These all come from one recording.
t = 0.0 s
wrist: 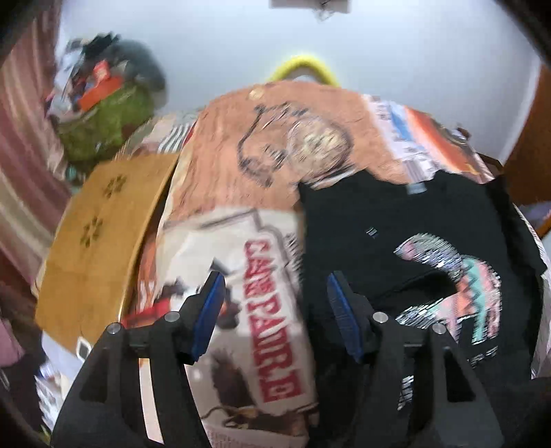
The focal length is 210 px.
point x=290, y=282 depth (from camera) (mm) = 238
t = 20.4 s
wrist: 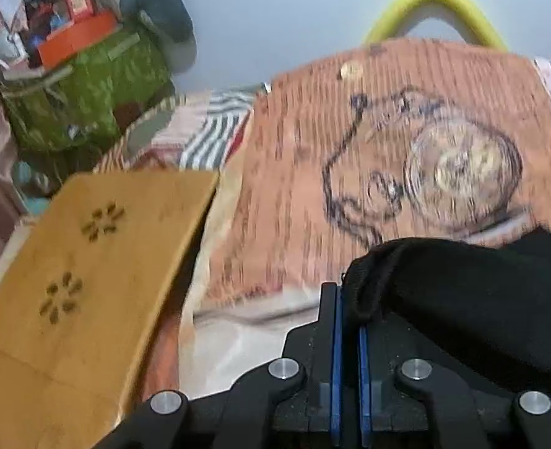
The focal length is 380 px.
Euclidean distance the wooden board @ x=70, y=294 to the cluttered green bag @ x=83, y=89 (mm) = 850
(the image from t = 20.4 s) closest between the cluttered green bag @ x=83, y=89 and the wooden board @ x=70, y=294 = wooden board
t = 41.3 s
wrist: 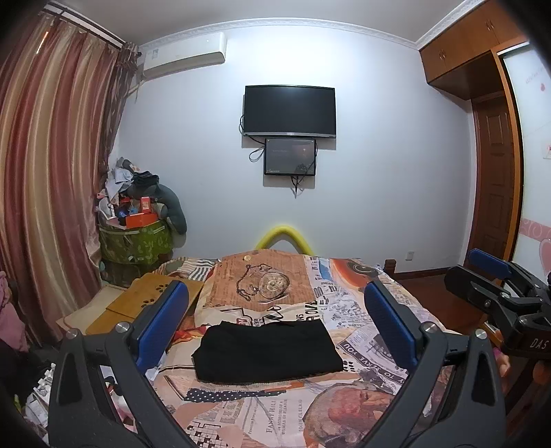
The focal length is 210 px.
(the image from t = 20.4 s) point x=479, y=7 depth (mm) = 952
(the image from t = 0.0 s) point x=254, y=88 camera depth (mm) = 462
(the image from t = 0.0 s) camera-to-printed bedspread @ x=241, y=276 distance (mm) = 252
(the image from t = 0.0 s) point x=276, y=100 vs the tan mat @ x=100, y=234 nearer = tan mat @ x=100, y=234
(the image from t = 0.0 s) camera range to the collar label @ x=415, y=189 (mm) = 282
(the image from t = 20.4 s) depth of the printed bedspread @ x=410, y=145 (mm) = 404
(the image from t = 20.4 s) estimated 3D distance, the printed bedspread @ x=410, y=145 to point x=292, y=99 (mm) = 178
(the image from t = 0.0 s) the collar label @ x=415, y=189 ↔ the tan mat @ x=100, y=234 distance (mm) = 599
